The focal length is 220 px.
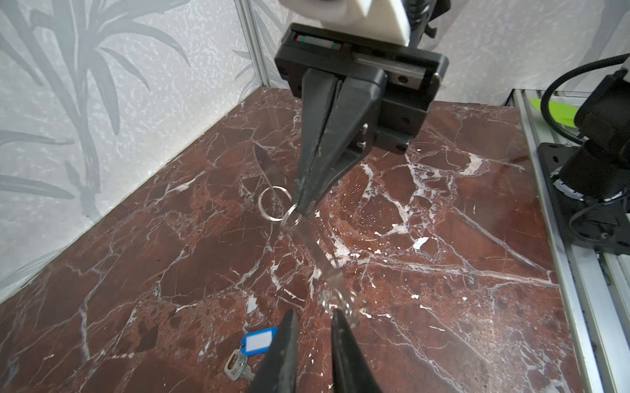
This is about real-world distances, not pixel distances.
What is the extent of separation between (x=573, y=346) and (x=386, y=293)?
0.18 meters

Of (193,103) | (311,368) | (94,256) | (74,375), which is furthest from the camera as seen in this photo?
(193,103)

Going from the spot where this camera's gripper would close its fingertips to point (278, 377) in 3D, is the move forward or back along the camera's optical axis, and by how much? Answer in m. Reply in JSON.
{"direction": "back", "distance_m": 0.033}

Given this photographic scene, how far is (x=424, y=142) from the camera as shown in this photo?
1.481 ft

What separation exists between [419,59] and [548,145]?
441 millimetres

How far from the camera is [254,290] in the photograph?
300 mm

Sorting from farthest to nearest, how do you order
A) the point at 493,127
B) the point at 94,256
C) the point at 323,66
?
1. the point at 493,127
2. the point at 94,256
3. the point at 323,66

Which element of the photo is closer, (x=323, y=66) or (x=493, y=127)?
(x=323, y=66)

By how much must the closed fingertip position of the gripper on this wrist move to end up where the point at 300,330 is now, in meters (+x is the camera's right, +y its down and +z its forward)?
(-0.016, 0.098, 0.167)

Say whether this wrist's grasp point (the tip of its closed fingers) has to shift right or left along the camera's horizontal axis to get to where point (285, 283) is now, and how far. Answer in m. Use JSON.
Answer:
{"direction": "left", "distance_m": 0.038}

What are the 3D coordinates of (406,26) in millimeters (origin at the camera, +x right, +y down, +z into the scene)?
(49, -84, 116)

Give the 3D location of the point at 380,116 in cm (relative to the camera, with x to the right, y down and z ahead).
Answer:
(4.6, -5.2, 15.6)

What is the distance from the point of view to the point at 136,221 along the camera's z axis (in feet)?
1.34

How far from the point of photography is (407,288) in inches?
10.87

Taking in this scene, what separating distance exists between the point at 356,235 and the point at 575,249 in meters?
0.27

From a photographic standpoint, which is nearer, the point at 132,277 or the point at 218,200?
the point at 132,277

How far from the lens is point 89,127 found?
1.369 ft

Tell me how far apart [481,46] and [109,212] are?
893mm

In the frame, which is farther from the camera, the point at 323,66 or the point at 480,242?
the point at 480,242

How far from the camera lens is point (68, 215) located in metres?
0.41

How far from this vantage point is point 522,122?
453 millimetres

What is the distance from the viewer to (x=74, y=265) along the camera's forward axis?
364 mm

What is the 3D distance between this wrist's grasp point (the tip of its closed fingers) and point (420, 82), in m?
0.13

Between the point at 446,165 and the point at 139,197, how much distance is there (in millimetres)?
606

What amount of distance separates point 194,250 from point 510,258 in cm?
44.8

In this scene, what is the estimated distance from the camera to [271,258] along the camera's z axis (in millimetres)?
327

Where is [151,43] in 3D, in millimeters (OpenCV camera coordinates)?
(-355, -312, 482)
